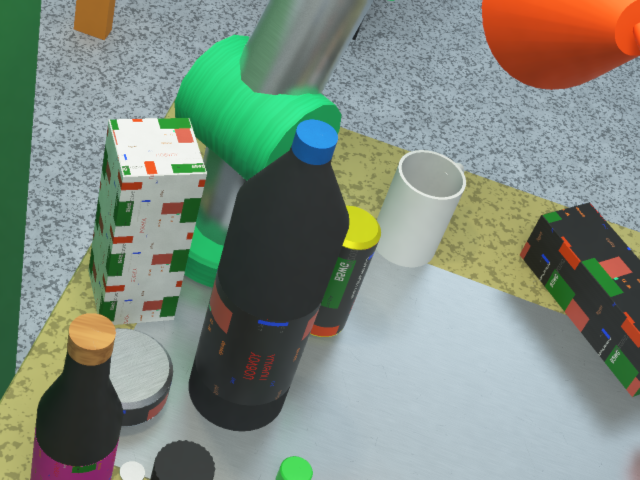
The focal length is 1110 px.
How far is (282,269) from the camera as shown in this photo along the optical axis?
2.674ft

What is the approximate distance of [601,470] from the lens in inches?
40.63

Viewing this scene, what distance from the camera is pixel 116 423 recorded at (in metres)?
0.777

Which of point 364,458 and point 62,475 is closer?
point 62,475

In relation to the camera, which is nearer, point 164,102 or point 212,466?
point 212,466

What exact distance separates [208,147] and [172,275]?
0.120 meters

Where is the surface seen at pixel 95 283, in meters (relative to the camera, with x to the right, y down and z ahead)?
(-0.206, 0.040, 1.017)

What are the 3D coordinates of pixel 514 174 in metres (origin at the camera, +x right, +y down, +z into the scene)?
(0.460, -0.155, 2.622)

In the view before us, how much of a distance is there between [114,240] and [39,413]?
198 millimetres

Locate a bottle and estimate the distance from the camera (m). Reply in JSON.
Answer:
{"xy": [270, 283], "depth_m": 0.827}

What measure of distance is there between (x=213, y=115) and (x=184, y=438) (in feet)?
0.917

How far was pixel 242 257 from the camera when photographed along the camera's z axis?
0.826 m

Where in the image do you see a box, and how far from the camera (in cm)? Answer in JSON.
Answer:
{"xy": [145, 218], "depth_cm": 91.7}

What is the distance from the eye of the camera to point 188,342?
1.020 m

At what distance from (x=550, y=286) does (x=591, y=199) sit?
4.966 ft

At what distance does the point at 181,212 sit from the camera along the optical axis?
3.034ft

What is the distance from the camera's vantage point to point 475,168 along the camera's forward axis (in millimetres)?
2602

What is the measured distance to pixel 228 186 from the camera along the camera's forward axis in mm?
1011

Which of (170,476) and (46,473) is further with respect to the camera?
(170,476)
